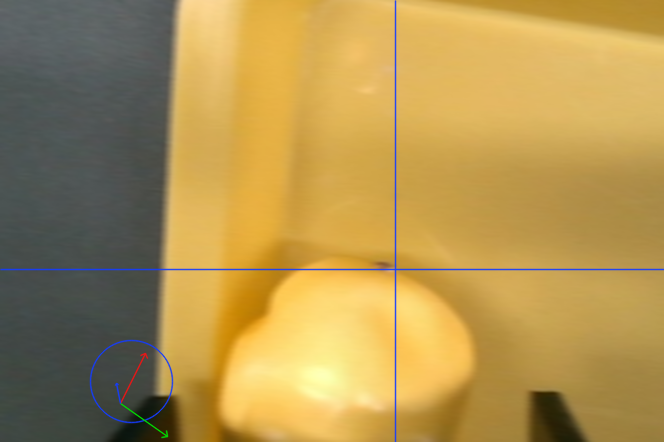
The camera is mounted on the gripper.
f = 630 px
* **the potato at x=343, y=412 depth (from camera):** 14 cm
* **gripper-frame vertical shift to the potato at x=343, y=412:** up 2 cm
